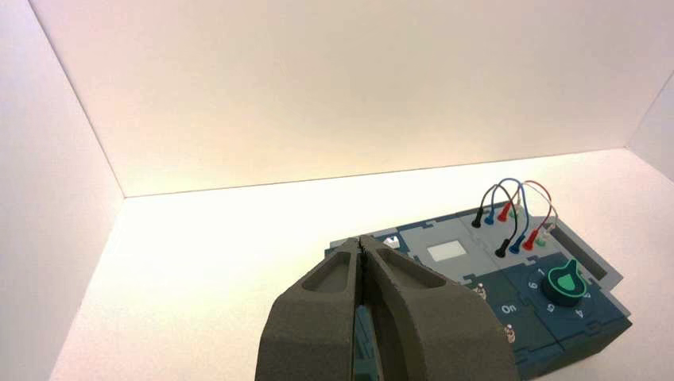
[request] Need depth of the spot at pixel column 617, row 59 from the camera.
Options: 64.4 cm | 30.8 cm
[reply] 64.4 cm
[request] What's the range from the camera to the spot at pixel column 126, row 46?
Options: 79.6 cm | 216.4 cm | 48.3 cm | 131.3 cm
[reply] 48.3 cm
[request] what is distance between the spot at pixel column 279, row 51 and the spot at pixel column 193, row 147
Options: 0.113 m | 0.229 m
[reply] 0.229 m
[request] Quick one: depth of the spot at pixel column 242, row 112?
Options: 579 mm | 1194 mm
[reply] 579 mm
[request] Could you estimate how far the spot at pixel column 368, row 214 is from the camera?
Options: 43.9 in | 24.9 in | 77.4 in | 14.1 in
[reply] 24.9 in
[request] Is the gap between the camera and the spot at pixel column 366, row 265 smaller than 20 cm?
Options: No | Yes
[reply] Yes
